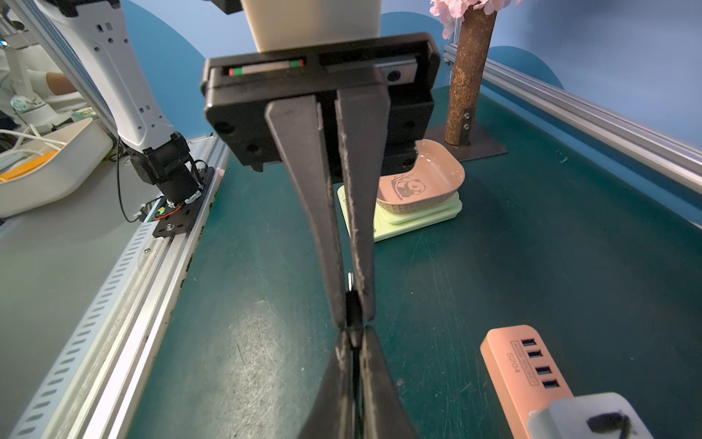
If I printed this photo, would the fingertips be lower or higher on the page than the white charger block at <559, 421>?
higher
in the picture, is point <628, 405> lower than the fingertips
yes
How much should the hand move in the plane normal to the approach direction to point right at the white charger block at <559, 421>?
13.5 cm right, then 10.1 cm down
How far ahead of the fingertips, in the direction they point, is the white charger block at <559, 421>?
2.4 cm
